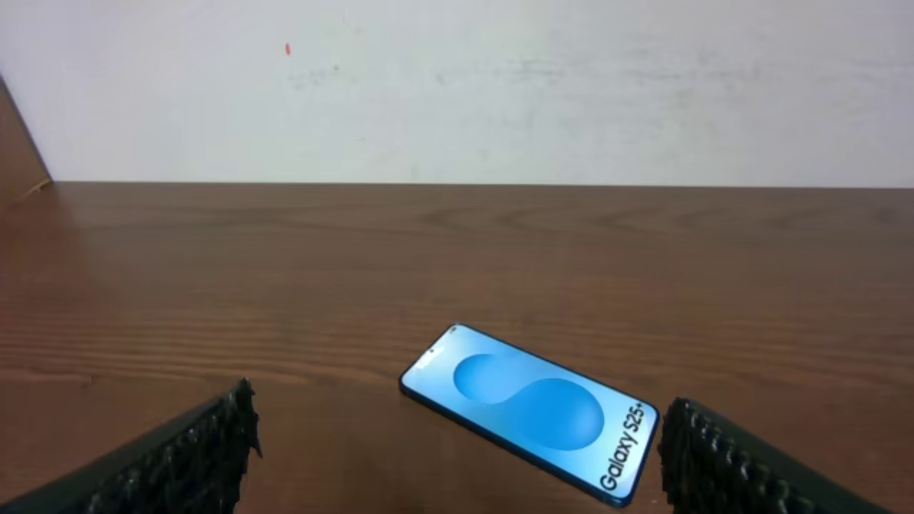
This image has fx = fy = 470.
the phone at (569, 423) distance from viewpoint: 11.2 inches.
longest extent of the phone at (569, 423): 6.1 inches.
